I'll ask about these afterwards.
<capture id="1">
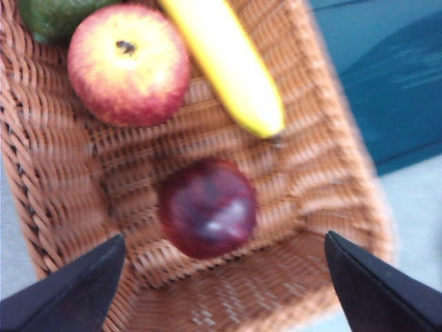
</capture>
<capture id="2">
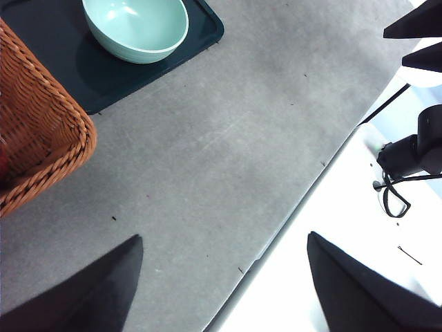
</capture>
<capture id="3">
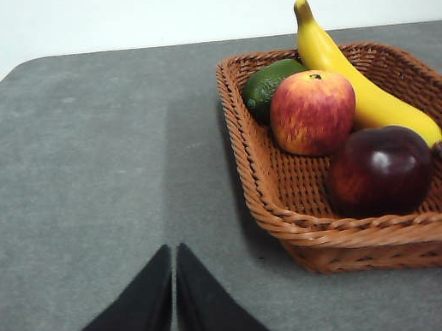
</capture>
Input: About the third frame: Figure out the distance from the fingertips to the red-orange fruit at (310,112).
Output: Approx. 228 mm.
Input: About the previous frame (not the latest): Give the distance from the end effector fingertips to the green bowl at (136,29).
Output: Approx. 385 mm.
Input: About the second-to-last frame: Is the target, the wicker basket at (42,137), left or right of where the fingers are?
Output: Left.
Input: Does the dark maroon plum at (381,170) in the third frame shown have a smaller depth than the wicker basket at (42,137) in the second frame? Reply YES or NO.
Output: YES.
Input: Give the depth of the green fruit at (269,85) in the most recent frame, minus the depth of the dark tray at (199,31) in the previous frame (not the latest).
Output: -94 mm.
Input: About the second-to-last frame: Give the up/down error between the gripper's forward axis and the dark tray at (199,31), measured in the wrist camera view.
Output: Up: 95 mm.
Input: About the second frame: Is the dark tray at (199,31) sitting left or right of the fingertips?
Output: Left.
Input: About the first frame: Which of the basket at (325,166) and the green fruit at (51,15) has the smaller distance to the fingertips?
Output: The basket.
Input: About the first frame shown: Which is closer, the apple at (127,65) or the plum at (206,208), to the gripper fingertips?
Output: The plum.
